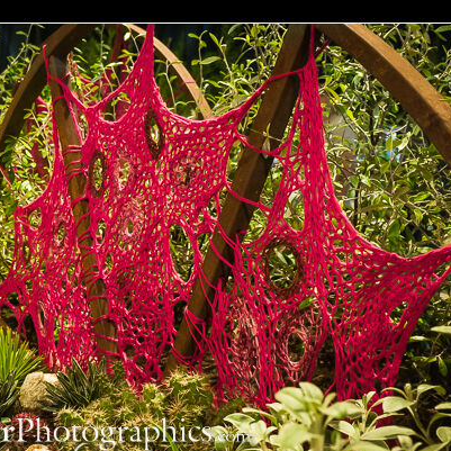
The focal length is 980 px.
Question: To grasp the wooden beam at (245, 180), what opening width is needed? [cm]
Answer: 8.8 cm

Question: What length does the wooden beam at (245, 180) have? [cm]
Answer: 114.7 cm

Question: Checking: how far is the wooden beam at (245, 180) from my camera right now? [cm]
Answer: 300.9 cm

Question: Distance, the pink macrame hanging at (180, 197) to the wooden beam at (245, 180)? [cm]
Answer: 33.2 cm

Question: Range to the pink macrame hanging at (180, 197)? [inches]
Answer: 128.7 in

